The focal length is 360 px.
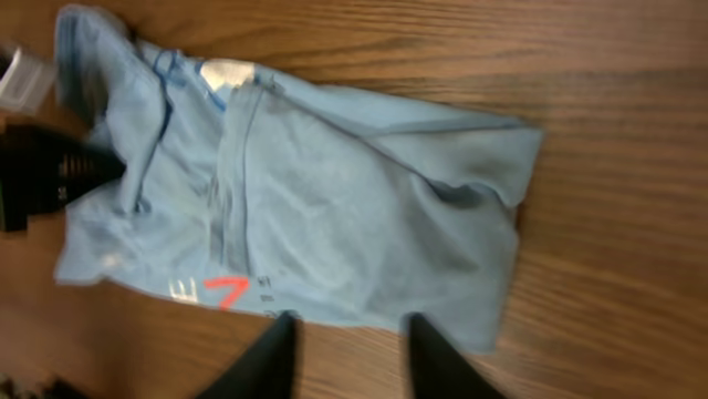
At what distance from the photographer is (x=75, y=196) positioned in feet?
0.967

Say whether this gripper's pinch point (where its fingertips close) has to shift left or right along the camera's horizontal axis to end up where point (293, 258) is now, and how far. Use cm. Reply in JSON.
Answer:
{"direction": "left", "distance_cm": 4.2}

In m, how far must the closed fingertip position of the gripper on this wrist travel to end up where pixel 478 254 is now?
0.151

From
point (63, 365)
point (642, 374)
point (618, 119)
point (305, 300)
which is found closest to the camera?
point (618, 119)

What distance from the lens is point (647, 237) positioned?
20.3cm

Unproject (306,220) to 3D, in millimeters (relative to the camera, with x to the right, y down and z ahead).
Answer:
(-30, 15, 250)

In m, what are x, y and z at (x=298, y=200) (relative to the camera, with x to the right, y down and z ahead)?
(-0.036, 0.001, 0.249)

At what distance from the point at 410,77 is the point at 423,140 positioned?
0.142 ft

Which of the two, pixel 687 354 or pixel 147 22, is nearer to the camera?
pixel 687 354

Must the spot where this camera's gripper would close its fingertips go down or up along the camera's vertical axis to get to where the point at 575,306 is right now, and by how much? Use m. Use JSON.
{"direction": "down", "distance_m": 0.034}

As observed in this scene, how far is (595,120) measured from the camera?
0.659 feet

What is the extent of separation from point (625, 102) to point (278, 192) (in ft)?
0.702

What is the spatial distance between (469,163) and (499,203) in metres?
0.031

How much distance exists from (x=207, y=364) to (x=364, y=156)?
0.295m

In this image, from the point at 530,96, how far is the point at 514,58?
0.080 feet

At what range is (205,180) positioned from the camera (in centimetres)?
30.1

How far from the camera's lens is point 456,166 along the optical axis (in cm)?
22.9

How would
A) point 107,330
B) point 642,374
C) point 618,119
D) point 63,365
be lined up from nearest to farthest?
point 618,119
point 642,374
point 107,330
point 63,365

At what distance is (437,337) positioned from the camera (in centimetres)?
7.5

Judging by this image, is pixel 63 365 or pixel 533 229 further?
pixel 63 365

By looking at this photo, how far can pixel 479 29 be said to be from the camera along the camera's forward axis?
214 millimetres

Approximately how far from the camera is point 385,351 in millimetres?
287

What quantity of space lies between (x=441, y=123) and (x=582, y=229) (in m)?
0.107

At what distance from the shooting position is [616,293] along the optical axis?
0.215 m

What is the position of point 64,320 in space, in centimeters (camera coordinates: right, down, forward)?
(-37.8, 16.2, 47.0)

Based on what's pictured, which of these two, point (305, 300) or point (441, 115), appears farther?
point (305, 300)

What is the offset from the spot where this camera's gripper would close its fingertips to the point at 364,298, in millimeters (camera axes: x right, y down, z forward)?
(10, 34, 149)
